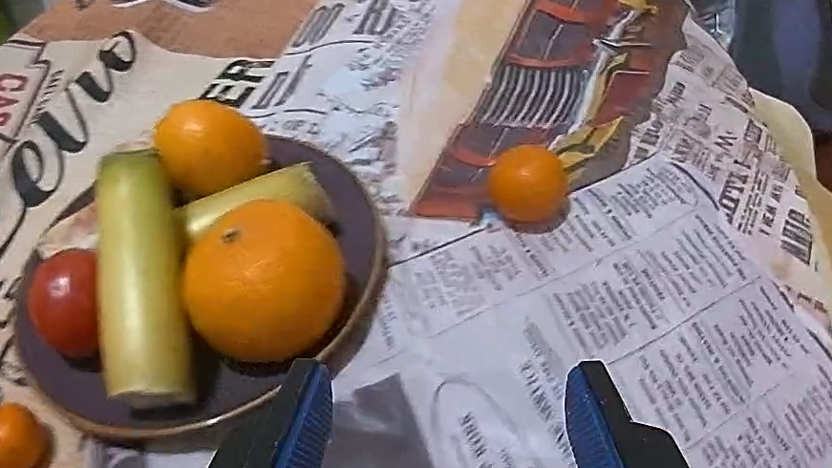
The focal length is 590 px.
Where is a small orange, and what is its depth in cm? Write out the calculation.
Position in the image: (527, 180)
Edge pixels: (487, 184), (568, 184)
Span in the image = 568 - 487 = 81 px
Actual span ≈ 3.8 cm
Depth = focal length · actual span / span in the image = 590 · 3.8 / 81 = 27.7 cm
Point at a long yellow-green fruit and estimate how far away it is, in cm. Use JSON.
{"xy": [145, 335], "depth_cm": 19.9}
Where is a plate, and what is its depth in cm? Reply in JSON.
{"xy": [230, 387], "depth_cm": 22.3}
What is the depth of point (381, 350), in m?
0.24
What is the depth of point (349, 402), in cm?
22.5
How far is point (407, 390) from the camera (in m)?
0.23
